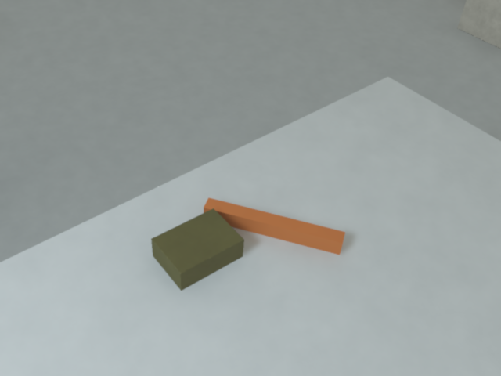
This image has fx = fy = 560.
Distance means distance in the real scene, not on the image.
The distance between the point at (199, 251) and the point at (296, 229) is 0.142 m.
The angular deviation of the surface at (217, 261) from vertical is 0°.
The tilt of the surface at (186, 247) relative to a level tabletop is 0°.
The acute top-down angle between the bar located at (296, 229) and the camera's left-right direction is 17°.
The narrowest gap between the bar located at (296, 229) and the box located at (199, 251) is 0.006 m.
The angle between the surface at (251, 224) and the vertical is 1°.
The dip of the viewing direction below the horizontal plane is 43°.
